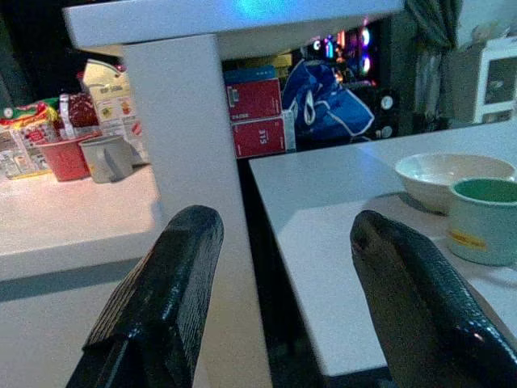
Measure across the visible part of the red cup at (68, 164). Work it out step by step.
Physical size ~ 8.3 cm
Edge pixels: (64, 140), (71, 179)
Size in the image = sqrt((71 - 64)**2 + (179 - 140)**2) = 40 px
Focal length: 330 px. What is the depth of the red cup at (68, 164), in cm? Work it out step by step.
Distance from the camera = focal length * physical size / size in the image = 330 * 8.3 / 40 = 68.5 cm
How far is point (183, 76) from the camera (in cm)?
34.8
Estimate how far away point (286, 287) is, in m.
0.417
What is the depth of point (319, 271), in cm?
41.4
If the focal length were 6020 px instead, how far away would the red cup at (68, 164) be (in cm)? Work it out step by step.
Distance from the camera = focal length * physical size / size in the image = 6020 * 8.3 / 40 = 1249.2 cm
